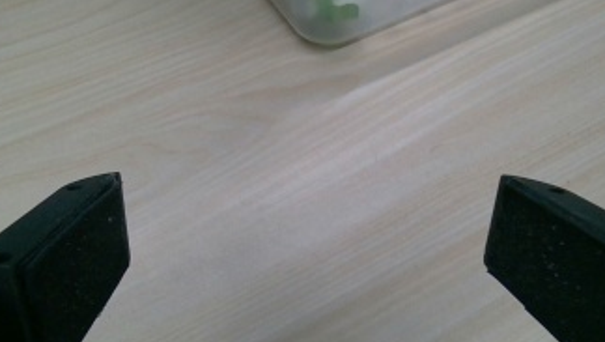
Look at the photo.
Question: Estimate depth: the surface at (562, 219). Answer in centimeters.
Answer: 7.9

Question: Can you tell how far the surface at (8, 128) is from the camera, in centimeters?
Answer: 21.0

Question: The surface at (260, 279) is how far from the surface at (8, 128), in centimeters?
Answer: 16.2

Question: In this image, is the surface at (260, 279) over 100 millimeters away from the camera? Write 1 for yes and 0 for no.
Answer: 1

